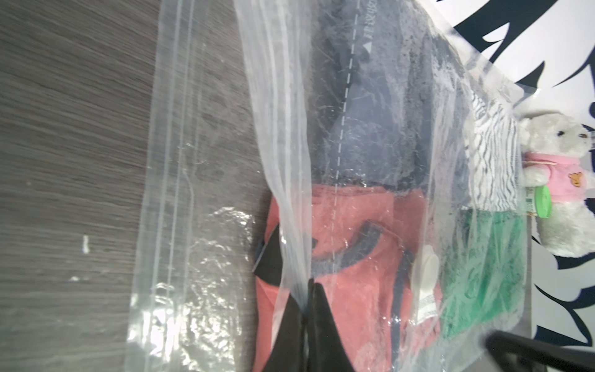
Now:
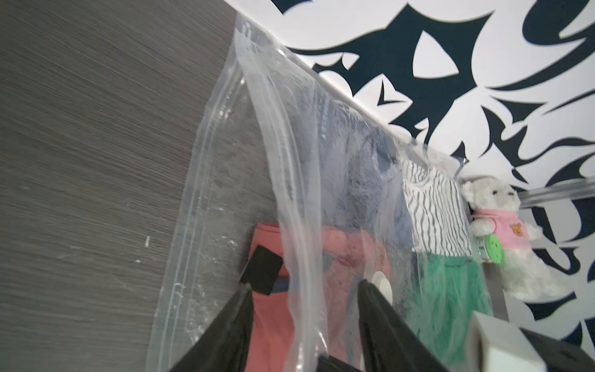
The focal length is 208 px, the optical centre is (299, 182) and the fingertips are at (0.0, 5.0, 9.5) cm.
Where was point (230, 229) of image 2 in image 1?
[235, 194]
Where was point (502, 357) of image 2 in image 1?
out of view
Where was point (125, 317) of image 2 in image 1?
[72, 366]
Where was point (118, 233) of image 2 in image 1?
[23, 238]
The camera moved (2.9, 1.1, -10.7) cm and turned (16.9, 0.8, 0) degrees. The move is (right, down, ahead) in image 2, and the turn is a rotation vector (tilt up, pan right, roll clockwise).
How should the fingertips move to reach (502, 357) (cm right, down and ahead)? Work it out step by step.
In image 1: out of view, so can't triangulate
Estimated depth ≈ 8.8 cm
Right of the camera ≈ 8.7 cm
Down from the camera ≈ 7.0 cm
Offset = (right, down, depth) - fingertips = (8.7, 7.0, 8.8) - (0.0, 5.0, 9.5) = (8.7, 2.0, -0.7) cm
Between the fingers? no
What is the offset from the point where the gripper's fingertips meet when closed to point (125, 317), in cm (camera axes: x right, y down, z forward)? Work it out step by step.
In image 1: (72, 366)
Lens distortion: small
Without the rotation = (72, 366) rotated by (-16.9, -0.8, 0) degrees = (-36, 527)
Shift in y = 527 - 317 = 210 px
Pixels from centre = 527 - 182 = 345 px
Depth = (focal length × move down - pixels from centre × move ahead) / shift = (208 × 1.1 - 345 × (-10.7)) / 210 = (228.8 - (-3691.5)) / 210 = 3920.3 / 210 = 18.7 cm
Right of the camera ≈ -15.7 cm
Down from the camera ≈ 11.5 cm
Offset = (right, down, depth) - fingertips = (-15.7, 11.5, 18.7) - (0.0, 5.0, 9.5) = (-15.7, 6.5, 9.2) cm
Between the fingers? no
